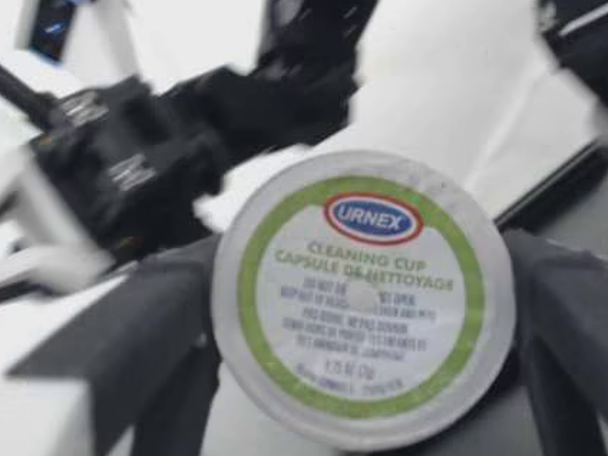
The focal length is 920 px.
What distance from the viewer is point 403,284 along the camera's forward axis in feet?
0.37

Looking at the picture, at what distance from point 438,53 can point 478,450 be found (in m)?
0.42

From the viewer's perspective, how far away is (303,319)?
0.11m

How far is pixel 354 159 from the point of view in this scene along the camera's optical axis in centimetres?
11.7

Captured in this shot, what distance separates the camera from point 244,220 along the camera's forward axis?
11.6 cm

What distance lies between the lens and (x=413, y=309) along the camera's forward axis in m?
0.11

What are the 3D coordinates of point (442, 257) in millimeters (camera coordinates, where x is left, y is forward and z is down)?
(-17, 114, 4)

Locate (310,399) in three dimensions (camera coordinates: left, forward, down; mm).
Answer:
(-1, 112, 21)

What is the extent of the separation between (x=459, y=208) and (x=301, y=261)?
2.1cm

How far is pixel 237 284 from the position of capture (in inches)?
4.50

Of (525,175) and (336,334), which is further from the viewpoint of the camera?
(525,175)

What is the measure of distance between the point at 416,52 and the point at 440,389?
32.53 inches

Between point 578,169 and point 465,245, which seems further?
point 578,169

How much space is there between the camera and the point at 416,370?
0.367 feet

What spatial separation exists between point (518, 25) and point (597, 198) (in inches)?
9.97

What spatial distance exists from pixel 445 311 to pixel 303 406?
21mm

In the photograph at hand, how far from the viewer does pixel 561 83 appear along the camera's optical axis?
0.91 meters

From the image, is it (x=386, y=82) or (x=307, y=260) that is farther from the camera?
(x=386, y=82)

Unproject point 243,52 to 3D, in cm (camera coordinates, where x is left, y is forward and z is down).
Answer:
(6.0, 90.4, -17.3)

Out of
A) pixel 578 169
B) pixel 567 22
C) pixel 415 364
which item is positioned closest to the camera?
pixel 415 364

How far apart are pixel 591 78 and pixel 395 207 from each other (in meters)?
0.52

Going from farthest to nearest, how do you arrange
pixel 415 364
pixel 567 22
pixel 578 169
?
1. pixel 578 169
2. pixel 567 22
3. pixel 415 364

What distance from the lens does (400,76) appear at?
0.92 meters
